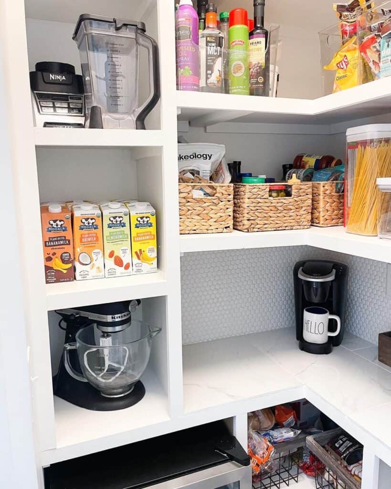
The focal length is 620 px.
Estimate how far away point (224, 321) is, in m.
2.253
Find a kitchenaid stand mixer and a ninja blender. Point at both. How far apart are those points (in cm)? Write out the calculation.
Kitchenaid stand mixer: at (103, 356), depth ≈ 179.7 cm
Ninja blender: at (115, 71), depth ≈ 167.9 cm
Offset across the image ≈ 78.9 cm
Depth offset = 179.7 - 167.9 = 11.8 cm
Total distance = √(offset across the image² + depth offset²) = √(78.9² + 11.8²) = 79.8 cm
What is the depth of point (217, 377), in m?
1.955
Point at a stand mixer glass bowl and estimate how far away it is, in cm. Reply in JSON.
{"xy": [111, 357], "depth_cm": 179.8}
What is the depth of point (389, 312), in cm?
210.2
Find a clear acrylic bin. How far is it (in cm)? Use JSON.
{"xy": [233, 67], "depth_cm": 176.7}
